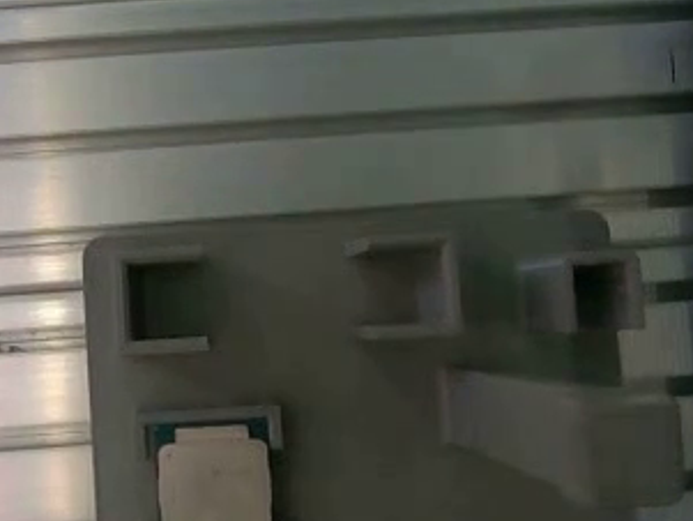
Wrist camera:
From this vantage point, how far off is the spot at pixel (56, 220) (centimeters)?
36.0cm

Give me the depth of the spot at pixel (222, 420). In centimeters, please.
35.2cm

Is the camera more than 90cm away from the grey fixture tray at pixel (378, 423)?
no

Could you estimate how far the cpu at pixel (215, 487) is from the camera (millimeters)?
347mm

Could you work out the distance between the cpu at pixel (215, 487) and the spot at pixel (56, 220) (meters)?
0.125m

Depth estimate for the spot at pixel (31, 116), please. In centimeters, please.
36.0cm

